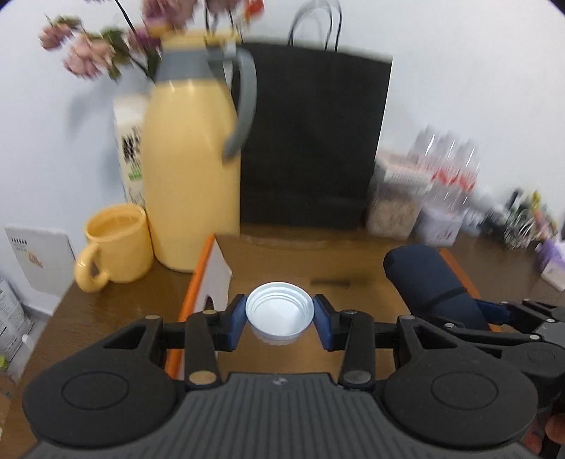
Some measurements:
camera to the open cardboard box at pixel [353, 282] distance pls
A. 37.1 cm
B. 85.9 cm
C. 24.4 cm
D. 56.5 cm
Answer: A. 37.1 cm
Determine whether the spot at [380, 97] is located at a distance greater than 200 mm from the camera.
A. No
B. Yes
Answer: B. Yes
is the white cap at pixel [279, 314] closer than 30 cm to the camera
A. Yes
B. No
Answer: A. Yes
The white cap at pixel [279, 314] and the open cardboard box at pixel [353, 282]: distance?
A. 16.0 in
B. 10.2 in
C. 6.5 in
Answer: B. 10.2 in
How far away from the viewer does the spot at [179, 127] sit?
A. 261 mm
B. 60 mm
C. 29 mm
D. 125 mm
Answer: A. 261 mm
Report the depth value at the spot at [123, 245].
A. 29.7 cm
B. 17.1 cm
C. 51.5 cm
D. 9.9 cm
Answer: A. 29.7 cm
